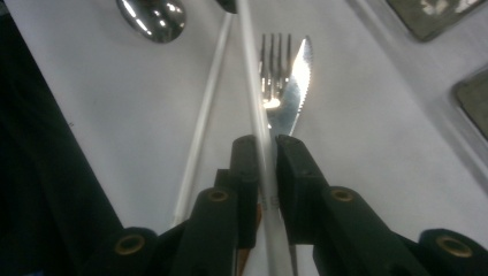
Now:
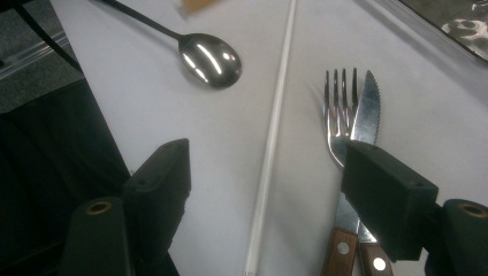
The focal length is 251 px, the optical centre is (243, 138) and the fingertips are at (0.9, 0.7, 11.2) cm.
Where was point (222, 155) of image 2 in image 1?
[159, 112]
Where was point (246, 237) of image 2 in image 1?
[177, 186]
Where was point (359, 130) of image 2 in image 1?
[288, 96]
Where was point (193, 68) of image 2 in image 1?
[133, 17]
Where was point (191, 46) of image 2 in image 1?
out of view
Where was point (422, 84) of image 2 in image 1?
[356, 53]
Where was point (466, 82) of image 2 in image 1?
[395, 55]
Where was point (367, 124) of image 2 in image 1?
[296, 91]
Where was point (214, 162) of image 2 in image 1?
[151, 118]
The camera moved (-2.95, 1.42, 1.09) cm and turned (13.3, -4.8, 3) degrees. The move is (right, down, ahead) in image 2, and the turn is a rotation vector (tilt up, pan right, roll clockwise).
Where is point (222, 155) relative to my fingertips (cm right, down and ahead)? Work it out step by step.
Match in image 1: (159, 112)
Lens distortion: small
Corrected for the turn = (159, 112) rotated by (-13.3, 4.8, -3) degrees = (182, 174)
Disparity in x = 182 - 222 = -40 px
Pixels from centre = 182 - 243 = -61 px
Depth = (focal length * move right - pixels from centre * move ahead) / disparity = (251 * (-2.95) - (-61) * 1.09) / (-40) = (-740.45 - (-66.49)) / (-40) = -673.96 / (-40) = 16.8 cm
Right of the camera = (x - centre x) * depth / focal length = (222 - 243) * 16.8 / 251 = -1.4 cm
Down from the camera = (y - centre y) * depth / focal length = (155 - 138) * 16.8 / 251 = 1.1 cm
Offset = (right, down, depth) - fingertips = (-1.4, 1.1, 16.8) - (0.9, 0.7, 11.2) = (-2.3, 0.4, 5.6) cm
Between the fingers? no
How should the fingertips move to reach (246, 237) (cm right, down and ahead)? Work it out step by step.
Match in image 1: (177, 186)
Lens distortion: small
Corrected for the turn = (177, 186) rotated by (-13.3, 4.8, -3) degrees = (199, 252)
Disparity in x = 199 - 246 = -47 px
Pixels from centre = 199 - 243 = -44 px
Depth = (focal length * move right - pixels from centre * move ahead) / disparity = (251 * (-2.95) - (-44) * 1.09) / (-47) = (-740.45 - (-47.96)) / (-47) = -692.49 / (-47) = 14.7 cm
Right of the camera = (x - centre x) * depth / focal length = (246 - 243) * 14.7 / 251 = 0.2 cm
Down from the camera = (y - centre y) * depth / focal length = (237 - 138) * 14.7 / 251 = 5.8 cm
Offset = (right, down, depth) - fingertips = (0.2, 5.8, 14.7) - (0.9, 0.7, 11.2) = (-0.7, 5.1, 3.5) cm
Between the fingers? no
